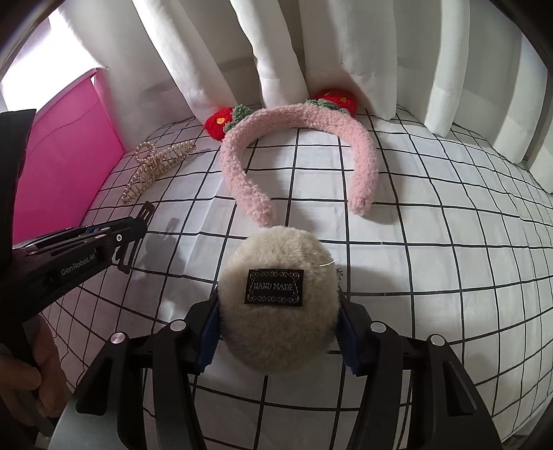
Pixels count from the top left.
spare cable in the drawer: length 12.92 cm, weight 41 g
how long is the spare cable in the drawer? the spare cable is 12.92 cm long.
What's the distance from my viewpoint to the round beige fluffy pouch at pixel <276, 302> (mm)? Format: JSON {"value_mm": 83}
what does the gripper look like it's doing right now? it seems to be gripping or picking up a round fluffy beige item with a dark label.
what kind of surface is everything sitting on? a white surface with a dark grid pattern
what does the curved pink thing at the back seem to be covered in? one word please fleece
